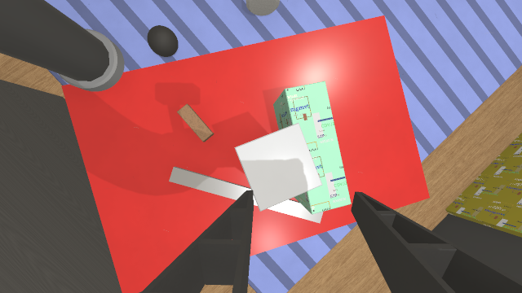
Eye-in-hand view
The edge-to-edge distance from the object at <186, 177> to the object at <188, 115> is 5.3 cm.
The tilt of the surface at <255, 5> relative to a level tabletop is 90 deg.
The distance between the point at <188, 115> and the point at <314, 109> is 19.1 cm.
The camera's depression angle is 84 deg.
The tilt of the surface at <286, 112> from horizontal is 89 deg.
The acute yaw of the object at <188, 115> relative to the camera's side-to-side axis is 50 deg.
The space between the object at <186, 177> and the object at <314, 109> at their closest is 0.7 cm.
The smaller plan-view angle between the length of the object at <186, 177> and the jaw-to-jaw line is 17 deg.
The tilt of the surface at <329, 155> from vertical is 90 deg.
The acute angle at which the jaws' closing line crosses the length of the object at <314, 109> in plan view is 77 deg.
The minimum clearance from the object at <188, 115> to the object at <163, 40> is 7.9 cm.
